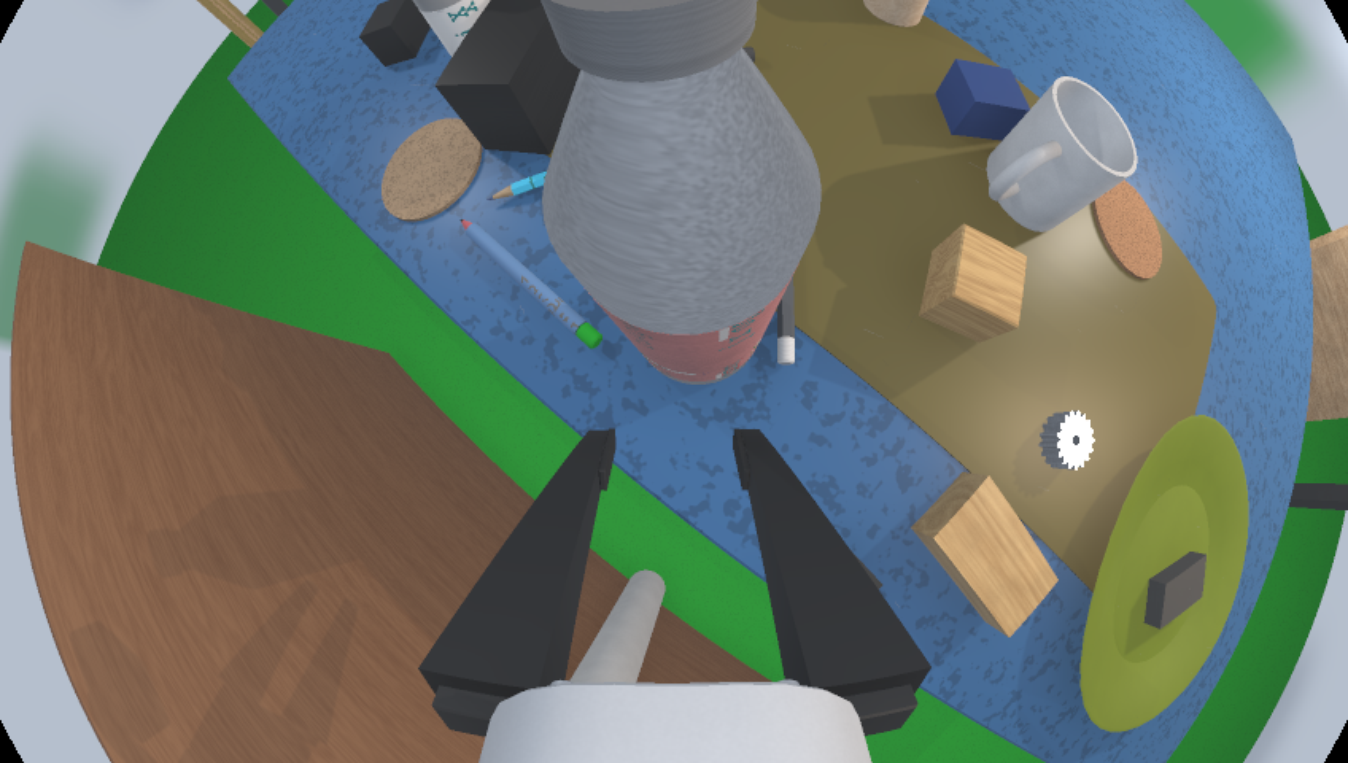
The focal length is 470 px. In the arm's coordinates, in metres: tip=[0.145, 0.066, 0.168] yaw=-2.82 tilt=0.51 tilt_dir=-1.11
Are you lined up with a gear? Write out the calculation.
Gear: pixel (1067, 441)
Going straight down, the gripper lands at: (685, 436)
Gap right in the image ≈ 0.231 m
Gap up in the image ≈ -0.011 m
Image right, in the arm's axes = (cos(yaw), sin(yaw)) = (cos(-2.82), sin(-2.82)) = (-0.949, -0.316)
Image up, in the arm's axes = (-sin(yaw), cos(yaw)) = (0.316, -0.949)
Move = gap right × image right + gap up × image up = 0.231 × (-0.949, -0.316) + (-0.011) × (0.316, -0.949) = (-0.223, -0.063) m
Goal = tip + move = (0.145, 0.066) + (-0.223, -0.063) = (-0.078, 0.003) m
Length of the move = √((-0.223)² + (-0.063)²) = 0.232 m
Lined up (within 0.02 m)? 0.232 ≥ 0.02, so no
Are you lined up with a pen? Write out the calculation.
Pen: pixel (533, 285)
Going straight down, the gripper lands at: (685, 436)
Gap right in the image ≈ -0.084 m
Gap up in the image ≈ 0.085 m
Image right, in the arm's axes = (cos(yaw), sin(yaw)) = (cos(-2.82), sin(-2.82)) = (-0.949, -0.316)
Image up, in the arm's axes = (-sin(yaw), cos(yaw)) = (0.316, -0.949)
Move = gap right × image right + gap up × image up = -0.084 × (-0.949, -0.316) + 0.085 × (0.316, -0.949) = (0.107, -0.054) m
Goal = tip + move = (0.145, 0.066) + (0.107, -0.054) = (0.252, 0.012) m
Length of the move = √(0.107² + (-0.054)²) = 0.120 m
Lined up (within 0.02 m)? 0.120 ≥ 0.02, so no
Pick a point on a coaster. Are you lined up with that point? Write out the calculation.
Coaster: pixel (431, 170)
Going straight down, the gripper lands at: (685, 436)
Gap right in the image ≈ -0.176 m
Gap up in the image ≈ 0.182 m
Image right, in the arm's axes = (cos(yaw), sin(yaw)) = (cos(-2.82), sin(-2.82)) = (-0.949, -0.316)
Image up, in the arm's axes = (-sin(yaw), cos(yaw)) = (0.316, -0.949)
Move = gap right × image right + gap up × image up = -0.176 × (-0.949, -0.316) + 0.182 × (0.316, -0.949) = (0.225, -0.117) m
Goal = tip + move = (0.145, 0.066) + (0.225, -0.117) = (0.370, -0.051) m
Length of the move = √(0.225² + (-0.117)²) = 0.254 m
Lined up (within 0.02 m)? 0.254 ≥ 0.02, so no
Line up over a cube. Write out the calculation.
Cube: pixel (975, 285)
Going straight down, the gripper lands at: (685, 436)
Gap right in the image ≈ 0.151 m
Gap up in the image ≈ 0.072 m
Image right, in the arm's axes = (cos(yaw), sin(yaw)) = (cos(-2.82), sin(-2.82)) = (-0.949, -0.316)
Image up, in the arm's axes = (-sin(yaw), cos(yaw)) = (0.316, -0.949)
Move = gap right × image right + gap up × image up = 0.151 × (-0.949, -0.316) + 0.072 × (0.316, -0.949) = (-0.121, -0.116) m
Goal = tip + move = (0.145, 0.066) + (-0.121, -0.116) = (0.024, -0.050) m
Length of the move = √((-0.121)² + (-0.116)²) = 0.168 m
Already lined up (within 0.02 m)? 0.168 ≥ 0.02, so no
